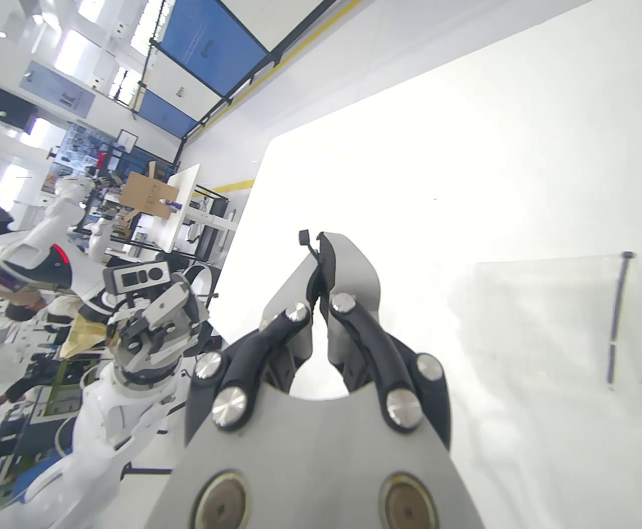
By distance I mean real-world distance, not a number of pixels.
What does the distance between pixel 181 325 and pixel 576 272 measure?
384 mm

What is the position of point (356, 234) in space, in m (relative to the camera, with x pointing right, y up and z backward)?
(0.034, 0.023, -0.379)

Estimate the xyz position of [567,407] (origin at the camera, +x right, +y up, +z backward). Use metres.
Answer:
(0.186, -0.128, -0.179)

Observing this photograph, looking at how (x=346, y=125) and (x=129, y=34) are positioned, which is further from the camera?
(x=129, y=34)

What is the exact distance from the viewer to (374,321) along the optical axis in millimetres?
83

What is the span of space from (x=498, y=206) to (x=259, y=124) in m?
3.18

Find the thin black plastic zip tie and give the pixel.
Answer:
[305,237]

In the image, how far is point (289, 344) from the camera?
8.1 cm

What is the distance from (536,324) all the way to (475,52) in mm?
361

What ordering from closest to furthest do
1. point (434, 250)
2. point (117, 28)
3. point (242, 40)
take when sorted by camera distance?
1. point (434, 250)
2. point (242, 40)
3. point (117, 28)

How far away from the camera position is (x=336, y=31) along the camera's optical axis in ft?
6.95

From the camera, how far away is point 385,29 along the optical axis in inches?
66.33

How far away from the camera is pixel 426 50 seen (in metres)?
1.39

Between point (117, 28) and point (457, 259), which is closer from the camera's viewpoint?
point (457, 259)

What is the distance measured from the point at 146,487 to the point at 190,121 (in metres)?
5.25

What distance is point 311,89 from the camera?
7.141 feet

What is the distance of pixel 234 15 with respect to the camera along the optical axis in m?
2.50

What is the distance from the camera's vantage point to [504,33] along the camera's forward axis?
43.31 inches
